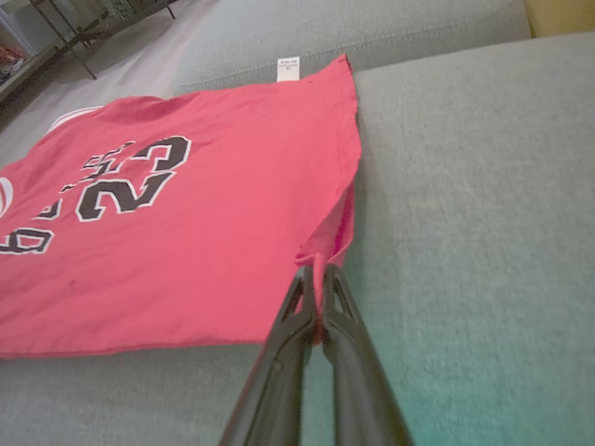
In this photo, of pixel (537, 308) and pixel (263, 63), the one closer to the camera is pixel (537, 308).
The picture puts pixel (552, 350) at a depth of eleven centimetres.
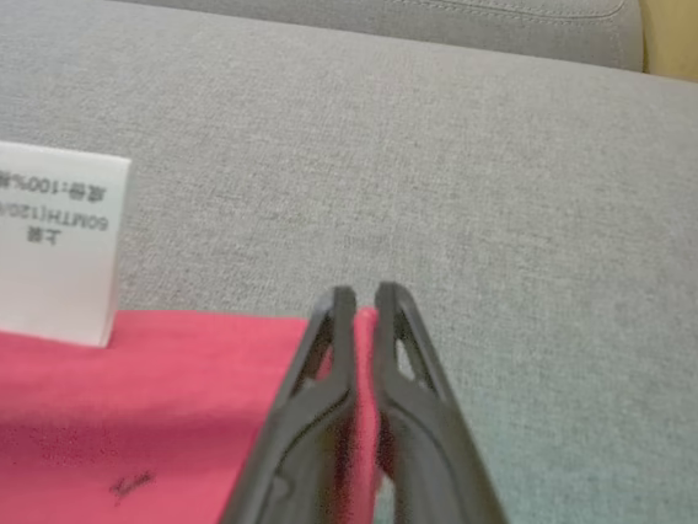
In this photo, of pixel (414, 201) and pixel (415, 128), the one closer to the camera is pixel (414, 201).
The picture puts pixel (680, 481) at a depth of sixteen centimetres.
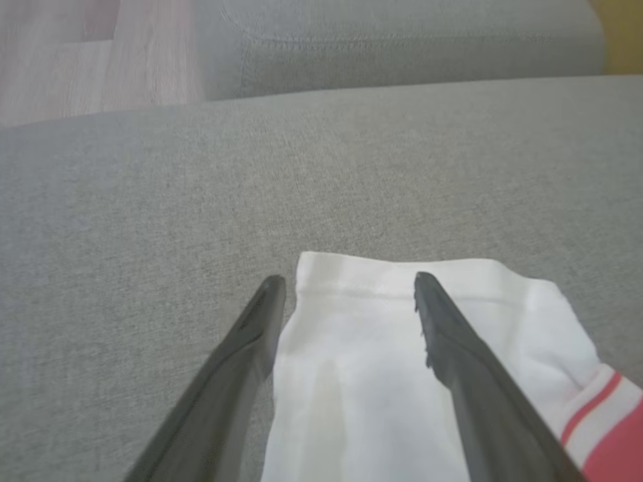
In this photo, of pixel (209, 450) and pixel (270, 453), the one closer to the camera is pixel (209, 450).
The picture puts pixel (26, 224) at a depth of seventeen centimetres.
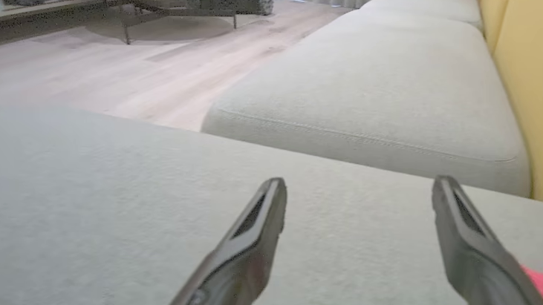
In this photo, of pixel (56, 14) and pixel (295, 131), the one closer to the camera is pixel (295, 131).
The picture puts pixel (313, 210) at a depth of thirty-three centimetres.
